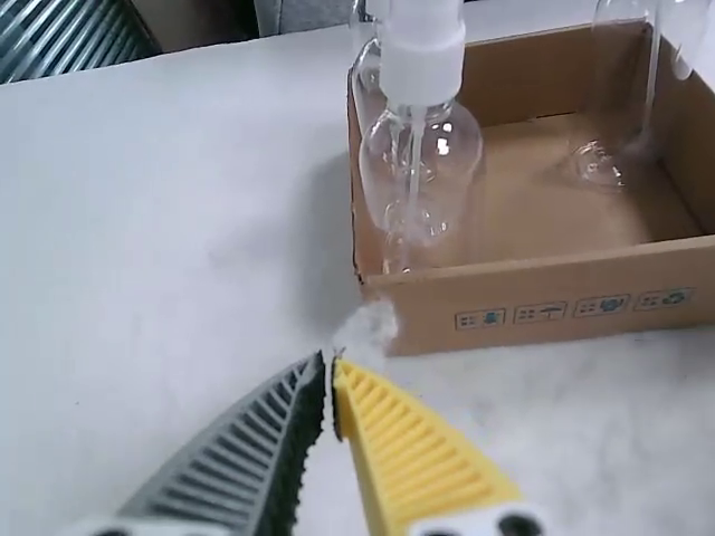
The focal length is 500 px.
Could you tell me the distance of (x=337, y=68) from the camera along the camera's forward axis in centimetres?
35.2

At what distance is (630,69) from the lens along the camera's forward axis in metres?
0.254

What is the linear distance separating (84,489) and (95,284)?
104mm

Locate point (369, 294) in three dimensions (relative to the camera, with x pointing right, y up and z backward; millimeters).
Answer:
(3, -9, -170)

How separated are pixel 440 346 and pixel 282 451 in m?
0.116

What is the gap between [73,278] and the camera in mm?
260

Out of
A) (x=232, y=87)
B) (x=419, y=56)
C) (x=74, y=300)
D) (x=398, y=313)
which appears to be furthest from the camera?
(x=232, y=87)

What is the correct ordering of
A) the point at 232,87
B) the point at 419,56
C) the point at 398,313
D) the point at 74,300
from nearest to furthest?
1. the point at 419,56
2. the point at 398,313
3. the point at 74,300
4. the point at 232,87

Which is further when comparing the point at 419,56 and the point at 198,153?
the point at 198,153

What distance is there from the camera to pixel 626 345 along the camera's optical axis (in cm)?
19.9

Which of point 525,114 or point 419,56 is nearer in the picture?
point 419,56

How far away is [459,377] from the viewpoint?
19.9 cm

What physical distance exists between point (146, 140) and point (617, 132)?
0.281 m

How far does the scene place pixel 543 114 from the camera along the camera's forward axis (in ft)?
0.959

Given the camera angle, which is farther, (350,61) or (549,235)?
(350,61)

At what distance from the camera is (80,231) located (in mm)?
282

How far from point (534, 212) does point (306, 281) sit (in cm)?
11.6

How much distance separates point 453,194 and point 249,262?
0.124 metres

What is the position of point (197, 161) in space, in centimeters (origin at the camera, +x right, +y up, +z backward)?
(-9.9, 6.5, -30.7)

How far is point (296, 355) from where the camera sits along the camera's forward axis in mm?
214

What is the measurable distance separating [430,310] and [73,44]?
76.3cm

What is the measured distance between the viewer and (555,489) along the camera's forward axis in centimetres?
17.0

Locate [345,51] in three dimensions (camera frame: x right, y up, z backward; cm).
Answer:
(-1.0, 15.7, -36.5)
